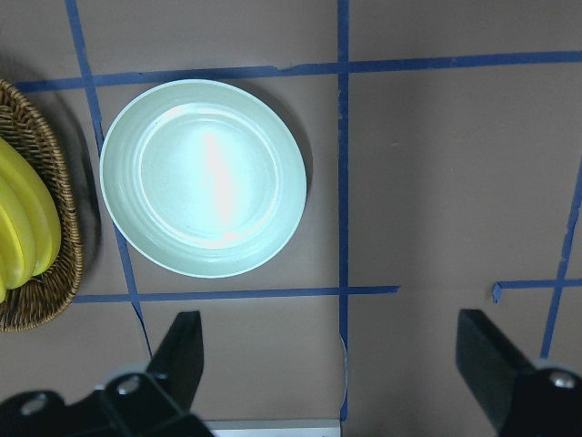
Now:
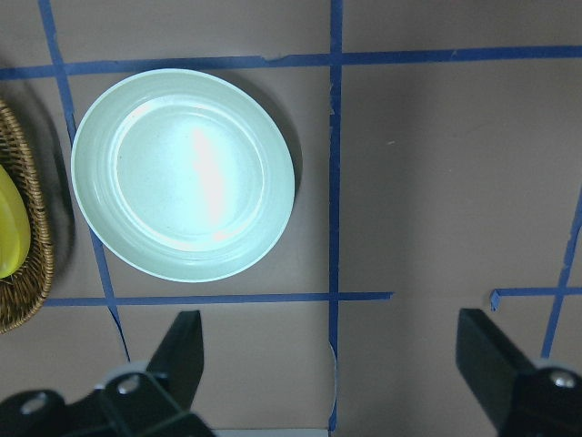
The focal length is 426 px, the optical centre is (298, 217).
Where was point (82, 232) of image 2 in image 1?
[108, 232]
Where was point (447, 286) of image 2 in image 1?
[451, 279]
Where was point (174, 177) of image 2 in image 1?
[193, 180]
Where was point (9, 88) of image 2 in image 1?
[41, 99]
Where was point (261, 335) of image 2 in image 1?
[275, 328]
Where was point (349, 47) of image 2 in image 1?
[355, 56]
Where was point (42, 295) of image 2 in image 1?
[72, 291]
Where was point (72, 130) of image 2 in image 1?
[99, 137]
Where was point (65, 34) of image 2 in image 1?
[93, 49]
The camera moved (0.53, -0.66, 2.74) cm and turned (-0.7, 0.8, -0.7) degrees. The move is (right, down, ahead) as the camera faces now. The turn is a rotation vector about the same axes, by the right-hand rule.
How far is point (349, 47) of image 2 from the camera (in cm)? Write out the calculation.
Match in image 1: (355, 56)
Lens distortion: small
Corrected for the turn = (355, 56) rotated by (0.7, -0.8, 0.7) degrees = (351, 51)
Disparity in y = 51 − 47 = 4 px, too small to triangulate
Depth by eye ≈ 35.6 cm
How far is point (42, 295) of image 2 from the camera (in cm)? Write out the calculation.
Match in image 1: (72, 291)
Lens distortion: small
Corrected for the turn = (72, 291) rotated by (0.7, -0.8, 0.7) degrees = (64, 283)
Disparity in x = 64 − 42 = 22 px
Pixels from centre = 64 − 298 = -234 px
Depth = (focal length × move right − pixels from centre × move ahead) ÷ disparity = (426 × 0.53 − (-234) × 2.74) ÷ 22 = (225.78 − (-641.16)) ÷ 22 = 866.94 ÷ 22 = 39.4 cm
